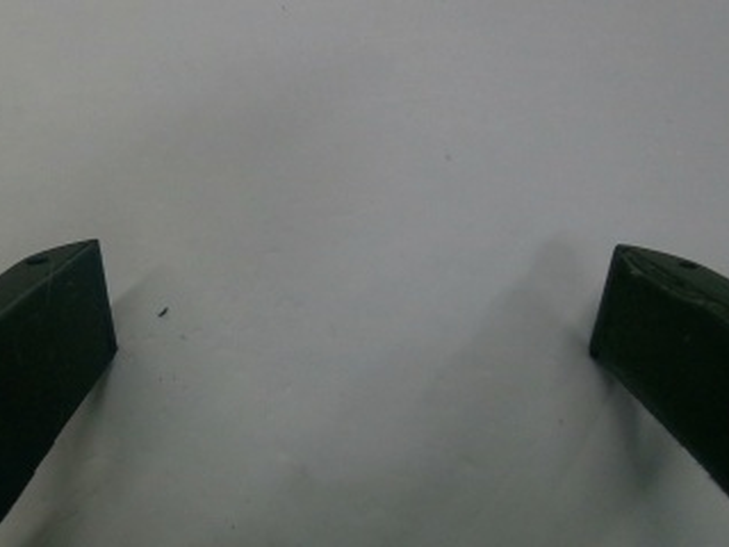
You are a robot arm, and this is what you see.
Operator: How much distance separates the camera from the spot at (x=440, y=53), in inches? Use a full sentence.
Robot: The range from the camera to the spot at (x=440, y=53) is 5.1 in.
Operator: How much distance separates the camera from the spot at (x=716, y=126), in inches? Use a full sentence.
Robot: The range from the camera to the spot at (x=716, y=126) is 5.1 in.
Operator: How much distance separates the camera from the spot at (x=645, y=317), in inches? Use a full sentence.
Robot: The range from the camera to the spot at (x=645, y=317) is 2.9 in.
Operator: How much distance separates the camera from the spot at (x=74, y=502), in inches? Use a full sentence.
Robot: The range from the camera to the spot at (x=74, y=502) is 3.2 in.
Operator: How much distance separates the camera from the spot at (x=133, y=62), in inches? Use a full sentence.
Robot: The range from the camera to the spot at (x=133, y=62) is 4.7 in.
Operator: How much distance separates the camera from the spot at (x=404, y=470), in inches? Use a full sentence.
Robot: The range from the camera to the spot at (x=404, y=470) is 3.5 in.
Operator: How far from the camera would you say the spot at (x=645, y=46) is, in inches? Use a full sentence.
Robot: In this image, the depth of the spot at (x=645, y=46) is roughly 5.5 in.
